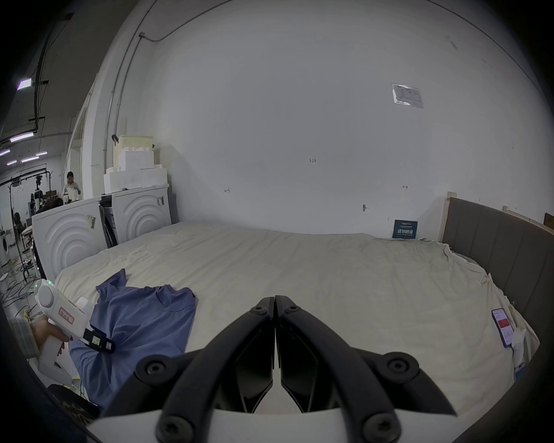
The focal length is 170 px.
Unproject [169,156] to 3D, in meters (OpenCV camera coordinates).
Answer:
(-1.053, -0.643, 1.396)

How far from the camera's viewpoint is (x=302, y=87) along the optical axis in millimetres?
909

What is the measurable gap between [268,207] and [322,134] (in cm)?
60.7

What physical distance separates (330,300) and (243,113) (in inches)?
49.91

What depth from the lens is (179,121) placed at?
50.03 inches

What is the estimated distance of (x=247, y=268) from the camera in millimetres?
638

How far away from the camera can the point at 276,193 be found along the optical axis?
1148 millimetres

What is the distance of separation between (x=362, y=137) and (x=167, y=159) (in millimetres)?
1716

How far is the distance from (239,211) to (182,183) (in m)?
0.673

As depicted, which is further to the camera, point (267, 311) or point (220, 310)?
point (220, 310)

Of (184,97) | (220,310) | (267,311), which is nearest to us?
(267,311)

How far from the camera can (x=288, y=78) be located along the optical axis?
0.914 meters

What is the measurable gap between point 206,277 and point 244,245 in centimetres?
32.7

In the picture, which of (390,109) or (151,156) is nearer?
(390,109)

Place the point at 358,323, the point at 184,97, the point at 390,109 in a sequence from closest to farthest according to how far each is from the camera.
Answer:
1. the point at 358,323
2. the point at 390,109
3. the point at 184,97

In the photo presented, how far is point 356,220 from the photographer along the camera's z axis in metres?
1.016

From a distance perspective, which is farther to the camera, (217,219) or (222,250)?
(217,219)

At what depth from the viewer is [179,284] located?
1.647 feet

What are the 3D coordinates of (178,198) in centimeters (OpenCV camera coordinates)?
(-95.5, -22.9, 146.7)

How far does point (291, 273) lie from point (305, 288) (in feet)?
0.334

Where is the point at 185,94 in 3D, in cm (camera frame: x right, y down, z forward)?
(-87.2, -121.7, 118.2)

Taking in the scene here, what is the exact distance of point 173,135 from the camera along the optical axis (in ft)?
4.357

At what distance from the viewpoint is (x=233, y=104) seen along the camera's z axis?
108.2 centimetres
